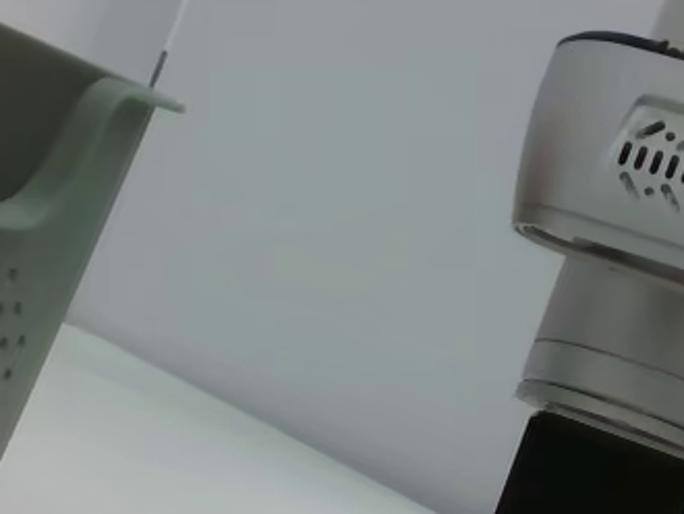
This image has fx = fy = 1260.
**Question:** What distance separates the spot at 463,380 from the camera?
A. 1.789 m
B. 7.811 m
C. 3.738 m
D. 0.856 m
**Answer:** D

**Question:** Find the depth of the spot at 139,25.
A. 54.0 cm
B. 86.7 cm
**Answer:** B

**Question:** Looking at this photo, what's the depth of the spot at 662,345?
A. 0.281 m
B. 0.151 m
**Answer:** A

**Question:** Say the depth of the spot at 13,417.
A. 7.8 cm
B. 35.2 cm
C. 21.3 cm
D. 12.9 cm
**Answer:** B

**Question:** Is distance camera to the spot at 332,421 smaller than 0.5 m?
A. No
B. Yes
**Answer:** A

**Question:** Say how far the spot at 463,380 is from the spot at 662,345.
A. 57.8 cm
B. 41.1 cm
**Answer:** A

